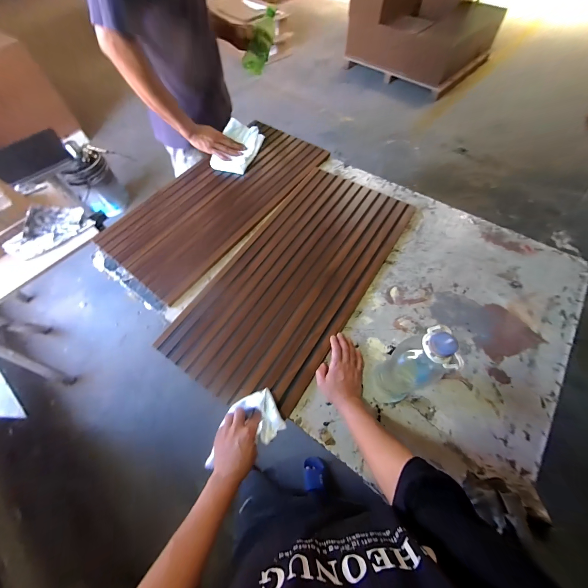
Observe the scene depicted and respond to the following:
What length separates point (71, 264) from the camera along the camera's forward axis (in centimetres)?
170.5

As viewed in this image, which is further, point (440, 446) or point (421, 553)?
point (440, 446)

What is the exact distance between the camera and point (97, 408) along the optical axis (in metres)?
1.398

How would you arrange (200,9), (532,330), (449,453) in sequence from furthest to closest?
(200,9), (532,330), (449,453)

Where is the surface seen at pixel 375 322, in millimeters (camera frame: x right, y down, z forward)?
(208, 72, 666)

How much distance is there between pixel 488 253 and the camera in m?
0.766

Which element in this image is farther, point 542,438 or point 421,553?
point 542,438

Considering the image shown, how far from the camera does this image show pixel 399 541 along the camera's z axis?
0.265m

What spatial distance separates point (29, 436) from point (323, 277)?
137.5cm

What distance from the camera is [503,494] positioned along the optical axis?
46.7 cm

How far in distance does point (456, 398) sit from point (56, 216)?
1.628 metres

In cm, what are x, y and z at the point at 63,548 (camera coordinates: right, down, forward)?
(-73.2, 80.5, 82.8)

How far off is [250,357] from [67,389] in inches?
55.86

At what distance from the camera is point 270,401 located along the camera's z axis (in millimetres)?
551

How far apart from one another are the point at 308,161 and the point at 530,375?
0.902 m

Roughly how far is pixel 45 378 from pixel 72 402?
0.188 meters

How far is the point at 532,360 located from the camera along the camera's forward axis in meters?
0.627

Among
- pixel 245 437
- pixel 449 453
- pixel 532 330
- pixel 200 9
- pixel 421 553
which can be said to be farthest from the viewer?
pixel 200 9

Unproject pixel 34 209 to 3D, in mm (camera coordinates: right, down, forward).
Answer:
(-1087, -354, 1094)

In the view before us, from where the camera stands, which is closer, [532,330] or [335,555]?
[335,555]

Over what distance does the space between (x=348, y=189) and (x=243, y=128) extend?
0.469m

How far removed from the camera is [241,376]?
0.608 meters

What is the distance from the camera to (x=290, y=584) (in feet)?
0.732
